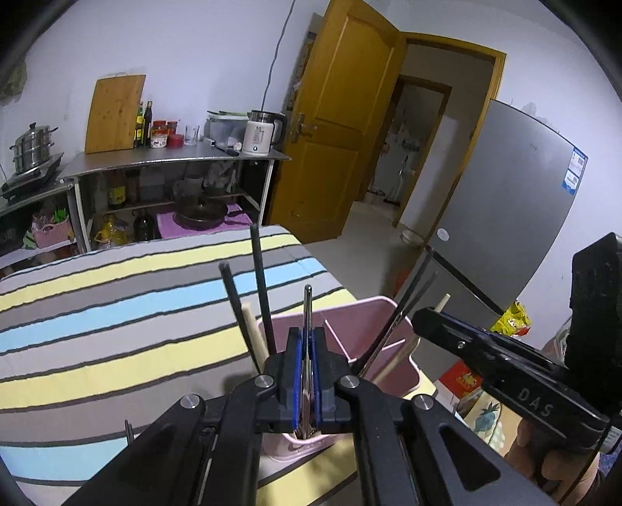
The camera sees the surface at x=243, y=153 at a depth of one hundred eight centimetres.
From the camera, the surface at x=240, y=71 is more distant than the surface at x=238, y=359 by seventy-six centimetres.
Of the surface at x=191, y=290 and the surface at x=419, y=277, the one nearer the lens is the surface at x=419, y=277.
